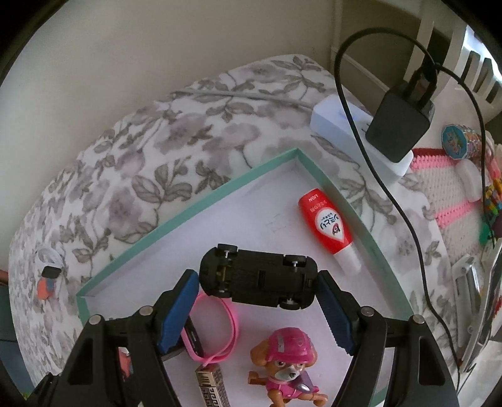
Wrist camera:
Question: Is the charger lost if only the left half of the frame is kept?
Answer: Yes.

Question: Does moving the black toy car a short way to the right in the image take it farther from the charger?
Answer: No.

